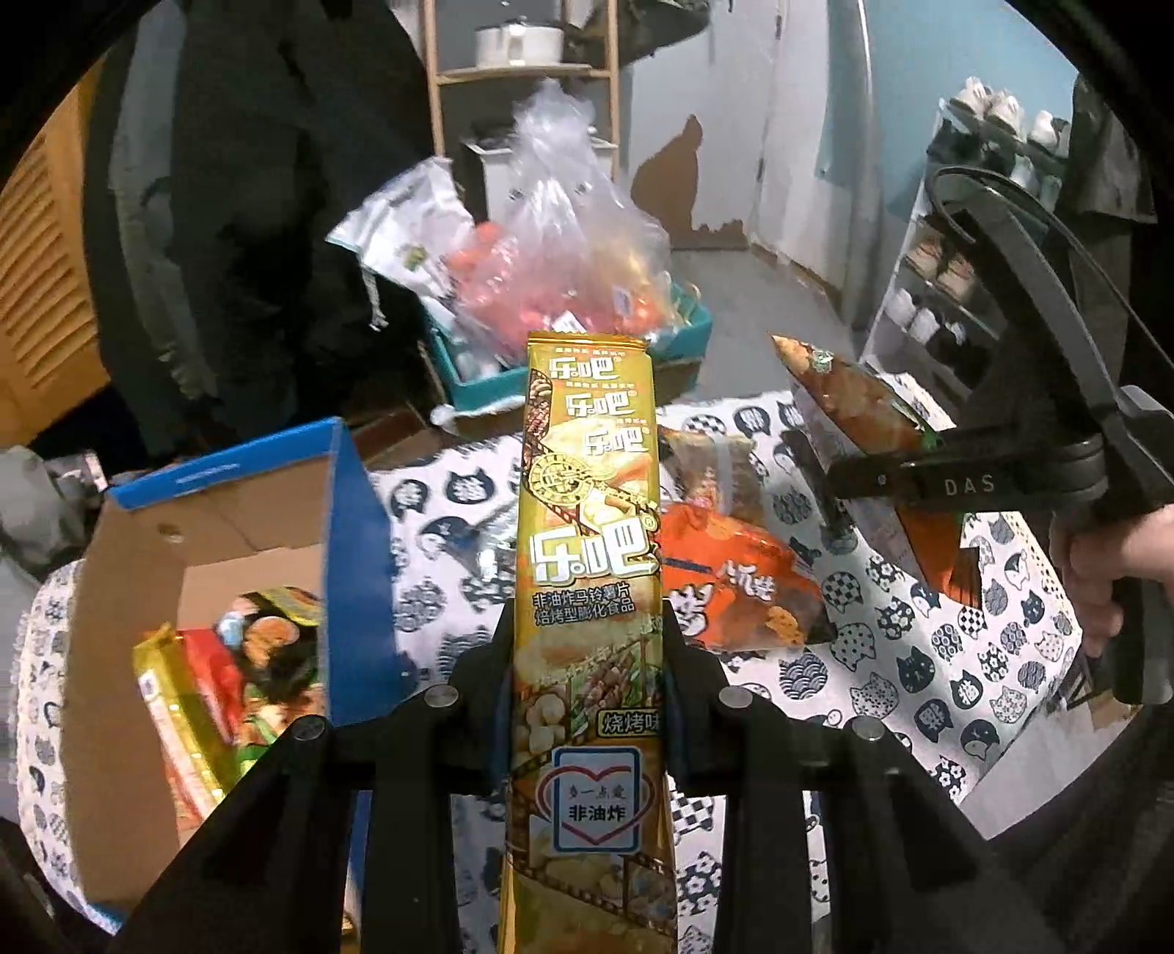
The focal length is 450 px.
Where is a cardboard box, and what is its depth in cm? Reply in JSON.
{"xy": [283, 508], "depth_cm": 26.7}
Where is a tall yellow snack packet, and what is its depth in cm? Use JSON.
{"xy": [588, 879], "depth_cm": 6.9}
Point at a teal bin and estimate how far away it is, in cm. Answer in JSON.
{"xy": [687, 346], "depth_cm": 55.2}
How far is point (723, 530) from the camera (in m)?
0.25
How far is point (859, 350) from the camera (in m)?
1.22
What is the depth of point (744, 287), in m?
1.43
